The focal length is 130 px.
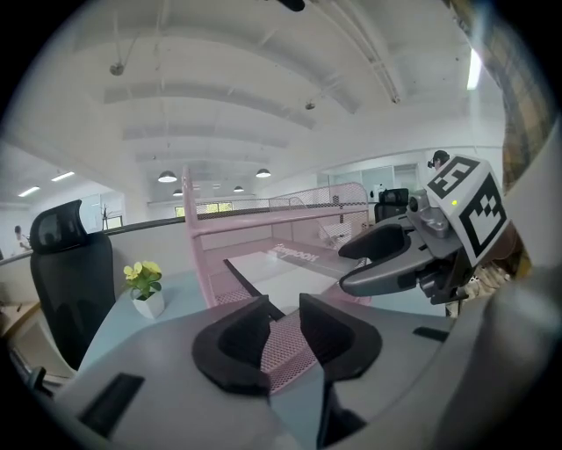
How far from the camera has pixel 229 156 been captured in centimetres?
422.9

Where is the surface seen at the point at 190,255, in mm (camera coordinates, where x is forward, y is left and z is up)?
(542, 441, -138)

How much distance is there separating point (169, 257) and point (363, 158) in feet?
12.334

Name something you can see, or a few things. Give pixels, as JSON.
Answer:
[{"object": "notebook", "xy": [289, 267]}]

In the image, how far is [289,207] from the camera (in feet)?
1.149

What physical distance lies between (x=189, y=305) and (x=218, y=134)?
438.5 cm

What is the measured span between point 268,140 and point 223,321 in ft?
15.282

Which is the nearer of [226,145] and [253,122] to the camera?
[253,122]

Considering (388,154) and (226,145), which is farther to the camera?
(226,145)

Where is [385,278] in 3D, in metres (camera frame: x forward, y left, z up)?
(0.100, -0.094, -0.048)

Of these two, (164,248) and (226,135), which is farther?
(226,135)

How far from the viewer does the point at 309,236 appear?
307 millimetres

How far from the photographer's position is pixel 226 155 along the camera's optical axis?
4.153m

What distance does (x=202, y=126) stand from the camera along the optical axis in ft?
8.889

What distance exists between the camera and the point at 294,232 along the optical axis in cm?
35.1

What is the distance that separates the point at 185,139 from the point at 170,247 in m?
4.205

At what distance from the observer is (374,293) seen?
0.337ft

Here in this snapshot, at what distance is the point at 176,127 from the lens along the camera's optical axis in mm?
2379
